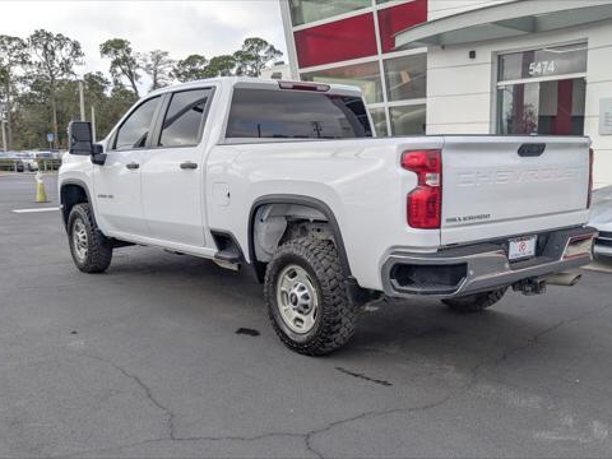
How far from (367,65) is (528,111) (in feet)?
14.6

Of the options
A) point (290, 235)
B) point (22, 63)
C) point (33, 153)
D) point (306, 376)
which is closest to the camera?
point (306, 376)

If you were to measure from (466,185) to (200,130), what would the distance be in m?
2.45

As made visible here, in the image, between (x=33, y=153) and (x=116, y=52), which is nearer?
(x=33, y=153)

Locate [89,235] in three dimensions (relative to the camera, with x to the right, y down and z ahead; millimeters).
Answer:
(-2322, 62, 6746)

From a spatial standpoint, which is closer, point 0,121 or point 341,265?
point 341,265

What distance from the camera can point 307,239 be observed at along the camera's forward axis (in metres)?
4.18

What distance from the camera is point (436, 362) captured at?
13.5 feet

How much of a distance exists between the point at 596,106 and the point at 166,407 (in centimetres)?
999

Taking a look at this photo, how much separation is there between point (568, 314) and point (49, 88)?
69.3 m

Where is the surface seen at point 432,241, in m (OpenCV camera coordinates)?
(0.71, 0.07, 3.42)

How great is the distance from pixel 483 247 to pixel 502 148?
0.64 meters

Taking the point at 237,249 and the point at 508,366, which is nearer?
the point at 508,366

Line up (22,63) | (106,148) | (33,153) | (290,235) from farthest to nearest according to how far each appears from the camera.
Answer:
(22,63) → (33,153) → (106,148) → (290,235)

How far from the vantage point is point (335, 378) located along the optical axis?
3868mm

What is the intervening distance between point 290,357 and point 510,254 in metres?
1.63

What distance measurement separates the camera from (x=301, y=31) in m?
16.5

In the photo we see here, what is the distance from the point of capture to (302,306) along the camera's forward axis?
4216 millimetres

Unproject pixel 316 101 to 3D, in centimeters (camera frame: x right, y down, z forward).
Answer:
(10, -116, 557)

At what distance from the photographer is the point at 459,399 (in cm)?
352

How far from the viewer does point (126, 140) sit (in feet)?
20.4

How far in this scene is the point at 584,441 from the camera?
300 centimetres

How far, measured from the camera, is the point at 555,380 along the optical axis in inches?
149
